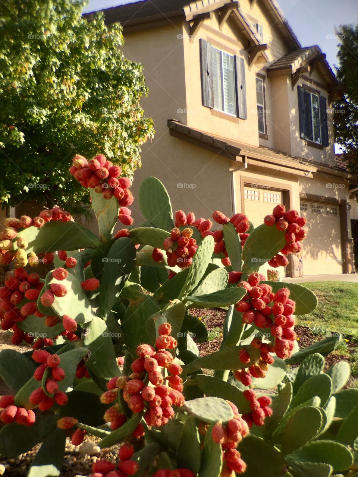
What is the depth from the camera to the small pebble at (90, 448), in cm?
301.2
